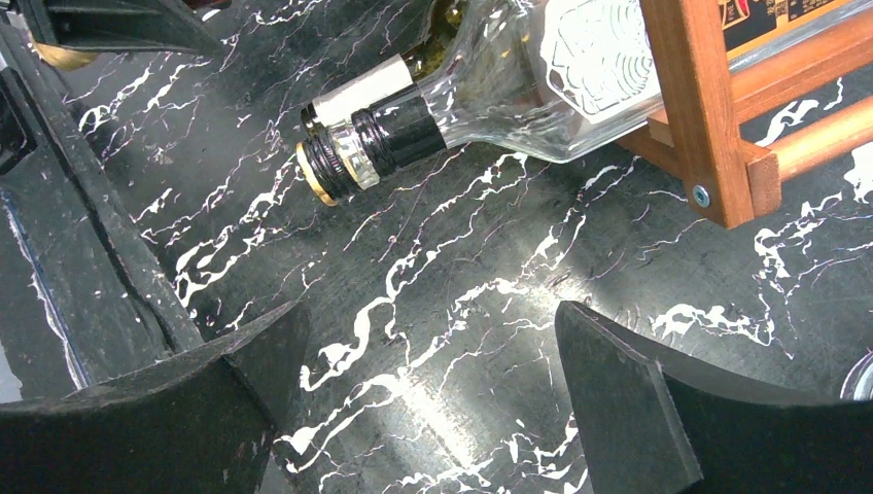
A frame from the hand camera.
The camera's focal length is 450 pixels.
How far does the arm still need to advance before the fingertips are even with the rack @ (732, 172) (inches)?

0.6

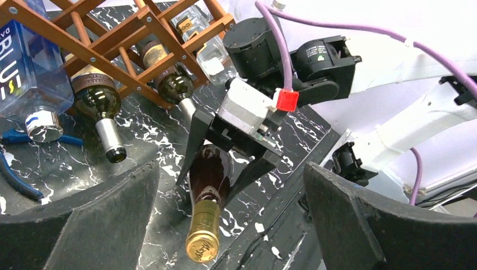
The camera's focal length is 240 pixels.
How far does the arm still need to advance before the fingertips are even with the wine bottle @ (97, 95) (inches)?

8.6

